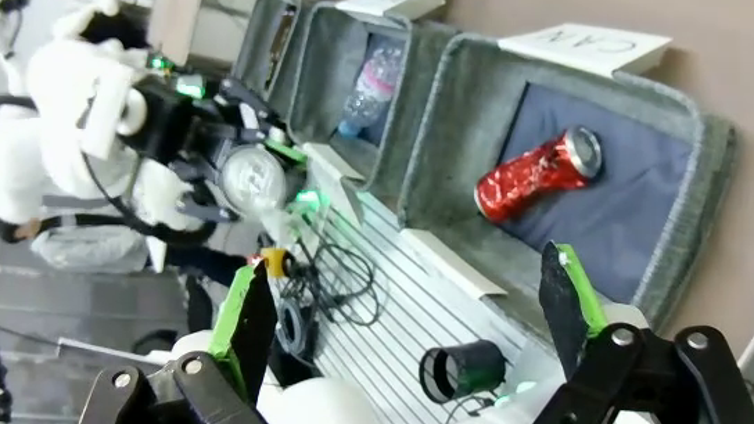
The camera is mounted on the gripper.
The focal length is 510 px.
Prompt: I'd like to know the width of the red can at (x=538, y=173). Measure in millimeters.
Response: Approximately 45 mm.

Prompt: distance the basket at (x=670, y=239) and the red can at (x=538, y=173)
Measure in millimeters.
Response: It comes to 172 mm.

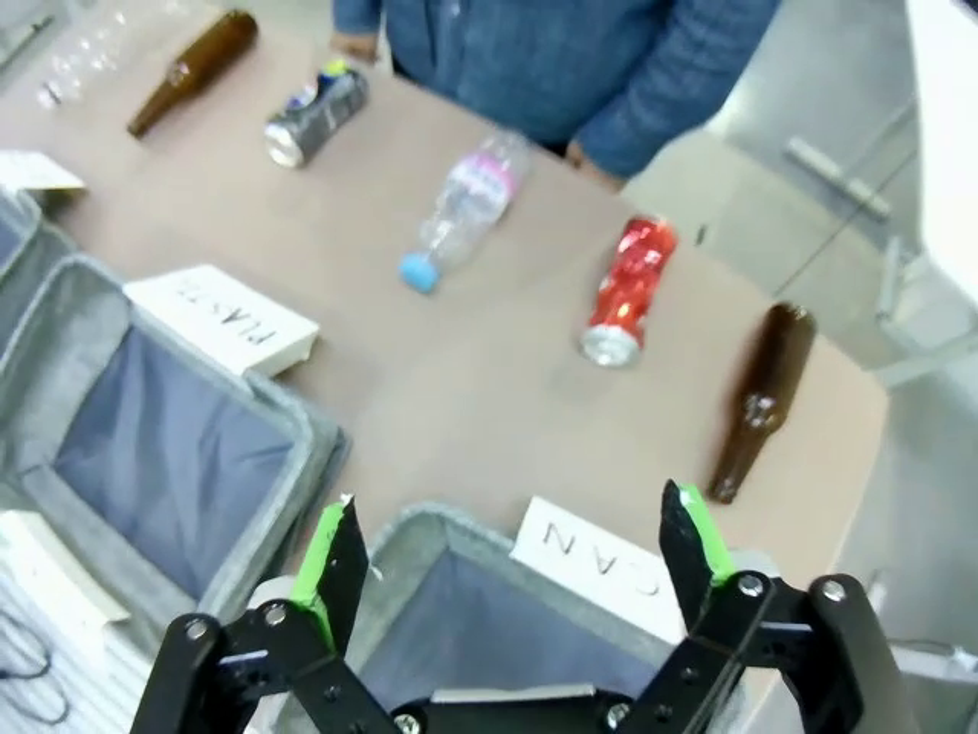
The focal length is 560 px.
Prompt: I'd like to know the width of the crushed red can at (x=621, y=292). Measure in millimeters.
Response: Approximately 47 mm.

Prompt: distance the CAN basket at (x=422, y=520) and the brown bottle at (x=757, y=396)
Measure in millimeters.
Response: It comes to 293 mm.

